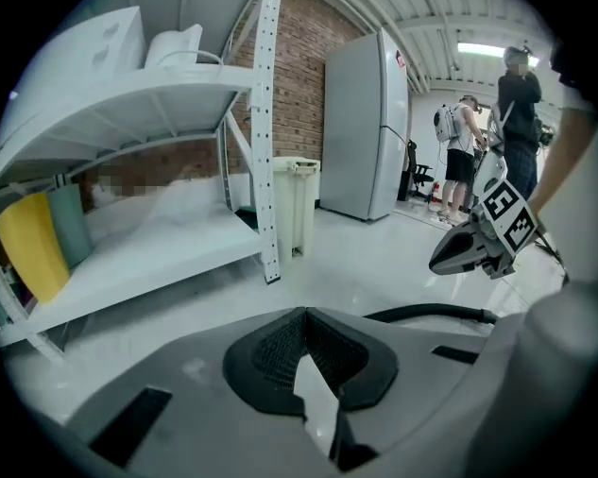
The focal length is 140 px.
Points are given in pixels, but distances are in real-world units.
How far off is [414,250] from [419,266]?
0.163 m

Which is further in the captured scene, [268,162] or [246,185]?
[246,185]

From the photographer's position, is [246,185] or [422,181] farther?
[422,181]

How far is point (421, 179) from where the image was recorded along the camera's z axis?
7.135 ft

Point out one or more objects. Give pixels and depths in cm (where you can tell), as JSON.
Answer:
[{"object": "cream bin", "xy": [294, 205], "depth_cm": 49.4}, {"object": "white metal shelving rack", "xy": [167, 244]}]

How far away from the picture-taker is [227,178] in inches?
29.57

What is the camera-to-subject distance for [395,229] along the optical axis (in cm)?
92.7

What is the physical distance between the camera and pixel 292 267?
1.856 feet

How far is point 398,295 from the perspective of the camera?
0.416 m

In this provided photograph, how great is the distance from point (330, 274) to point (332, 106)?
124.5 cm

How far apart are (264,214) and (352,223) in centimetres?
80.3

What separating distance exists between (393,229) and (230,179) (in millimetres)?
1170

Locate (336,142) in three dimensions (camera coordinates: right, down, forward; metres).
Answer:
(0.291, -0.758, 0.971)

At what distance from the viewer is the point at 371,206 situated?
36.61 inches

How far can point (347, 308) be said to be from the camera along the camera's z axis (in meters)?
0.391

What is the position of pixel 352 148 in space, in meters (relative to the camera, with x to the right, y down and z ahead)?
(0.382, -0.650, 0.889)

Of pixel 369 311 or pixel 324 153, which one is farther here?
pixel 324 153

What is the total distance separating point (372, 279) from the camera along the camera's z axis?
497 millimetres
